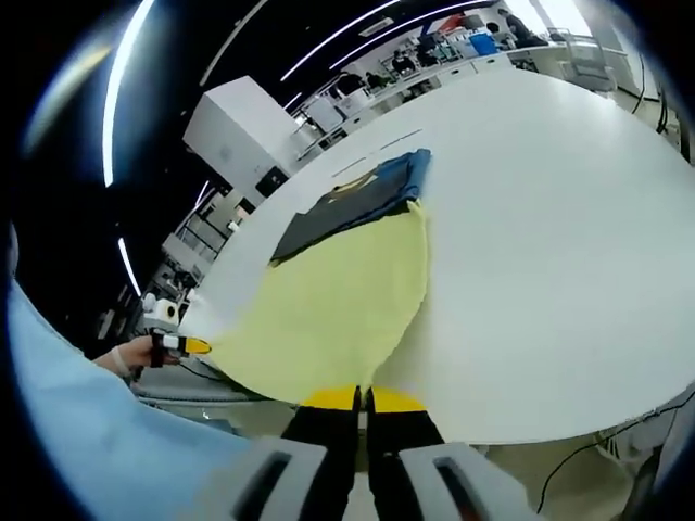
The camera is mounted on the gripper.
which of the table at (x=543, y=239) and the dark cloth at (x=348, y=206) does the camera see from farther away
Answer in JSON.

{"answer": "dark cloth"}

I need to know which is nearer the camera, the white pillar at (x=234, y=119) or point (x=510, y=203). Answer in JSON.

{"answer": "point (x=510, y=203)"}

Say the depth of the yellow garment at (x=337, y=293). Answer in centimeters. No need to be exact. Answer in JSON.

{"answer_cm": 23}

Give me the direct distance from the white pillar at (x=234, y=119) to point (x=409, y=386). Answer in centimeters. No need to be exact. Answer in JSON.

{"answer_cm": 318}

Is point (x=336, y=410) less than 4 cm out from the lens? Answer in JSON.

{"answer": false}

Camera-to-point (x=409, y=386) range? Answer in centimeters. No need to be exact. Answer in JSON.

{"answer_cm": 14}

